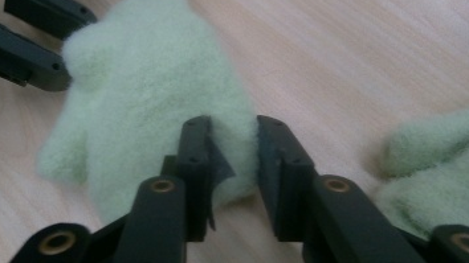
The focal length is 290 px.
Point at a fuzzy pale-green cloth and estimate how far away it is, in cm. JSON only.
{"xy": [155, 78], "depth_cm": 9.2}
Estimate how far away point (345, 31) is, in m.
0.13
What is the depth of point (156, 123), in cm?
9.0
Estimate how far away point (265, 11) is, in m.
0.14
